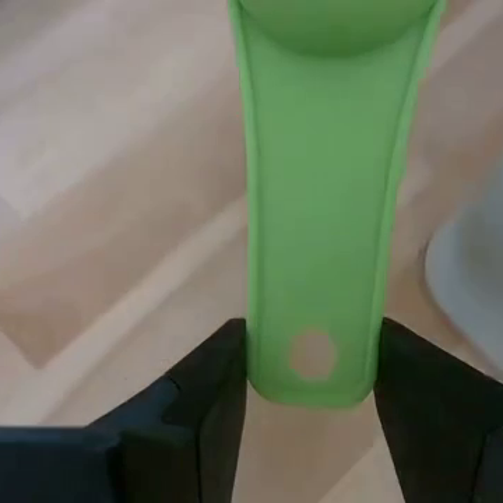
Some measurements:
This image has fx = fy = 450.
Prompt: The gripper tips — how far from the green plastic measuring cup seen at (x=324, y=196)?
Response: Approximately 1.4in

